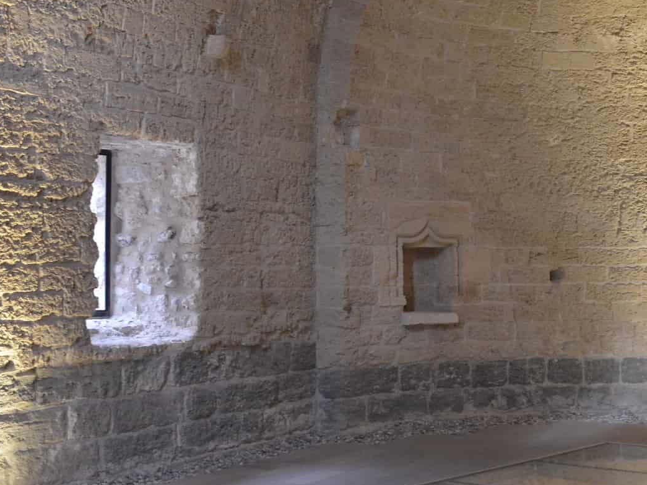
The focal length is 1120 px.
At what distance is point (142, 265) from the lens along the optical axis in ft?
23.3

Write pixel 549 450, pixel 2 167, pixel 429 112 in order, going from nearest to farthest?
pixel 2 167
pixel 549 450
pixel 429 112

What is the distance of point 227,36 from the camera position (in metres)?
7.04

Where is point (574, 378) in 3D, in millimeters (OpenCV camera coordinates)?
(1933, 1054, 8547)

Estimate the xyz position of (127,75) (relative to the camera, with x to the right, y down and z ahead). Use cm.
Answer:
(-109, -94, 644)

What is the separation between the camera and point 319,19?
25.3 ft

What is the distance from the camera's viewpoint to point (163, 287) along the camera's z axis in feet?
23.1

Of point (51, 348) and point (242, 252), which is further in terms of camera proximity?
point (242, 252)

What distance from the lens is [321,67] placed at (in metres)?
7.78

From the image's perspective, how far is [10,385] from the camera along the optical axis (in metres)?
5.84

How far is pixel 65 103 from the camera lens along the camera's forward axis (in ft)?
20.1

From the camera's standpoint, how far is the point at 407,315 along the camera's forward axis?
8118mm

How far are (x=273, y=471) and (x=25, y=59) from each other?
2621 millimetres

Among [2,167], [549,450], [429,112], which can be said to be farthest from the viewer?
[429,112]

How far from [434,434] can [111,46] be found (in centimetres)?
340

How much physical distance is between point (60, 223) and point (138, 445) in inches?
52.6

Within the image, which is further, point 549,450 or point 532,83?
point 532,83

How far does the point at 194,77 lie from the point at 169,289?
4.26 ft

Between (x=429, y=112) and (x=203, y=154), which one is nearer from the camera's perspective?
(x=203, y=154)

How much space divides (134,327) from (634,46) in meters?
4.32

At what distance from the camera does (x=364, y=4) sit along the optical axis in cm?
775

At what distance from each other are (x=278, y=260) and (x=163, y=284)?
828 mm

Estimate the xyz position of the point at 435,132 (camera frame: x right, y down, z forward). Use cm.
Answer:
(83, -81, 822)
